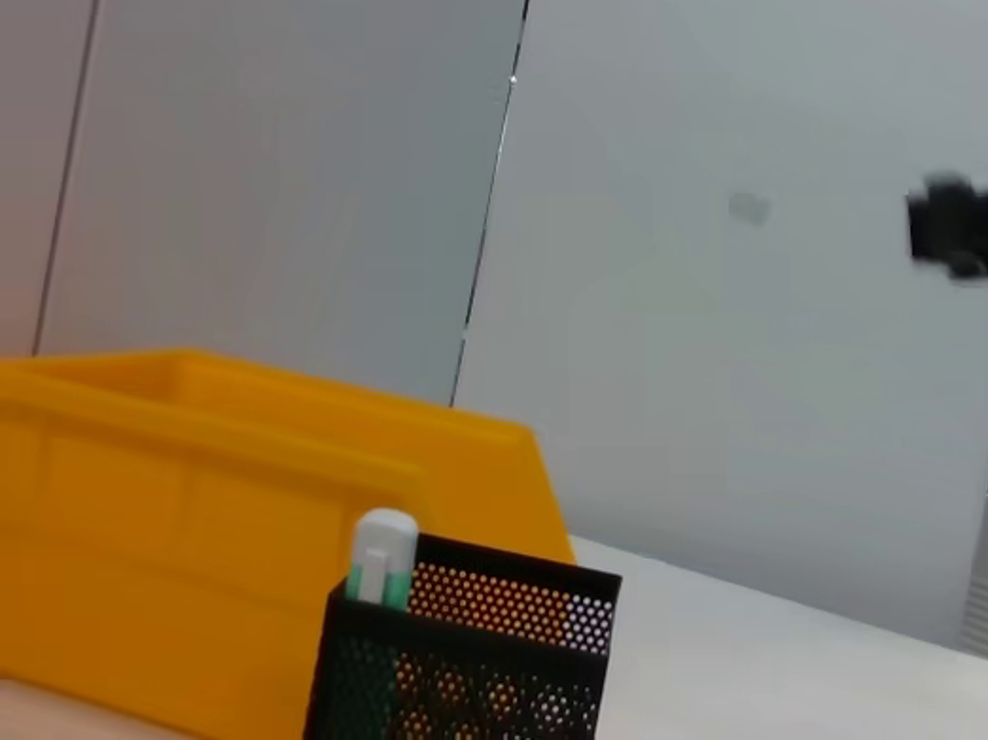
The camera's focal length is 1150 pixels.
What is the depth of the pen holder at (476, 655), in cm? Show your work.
Actual size ≈ 6.9 cm
Edges: (323, 629), (605, 676)
Size in pixels = √((605 − 323)² + (676 − 629)²) = 286 px
Distance from the camera = focal length × actual size ÷ size in pixels = 1150 × 6.9 ÷ 286 = 27.7 cm
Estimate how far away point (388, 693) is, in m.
0.28
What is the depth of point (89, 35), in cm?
52.3
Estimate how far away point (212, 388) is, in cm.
56.0
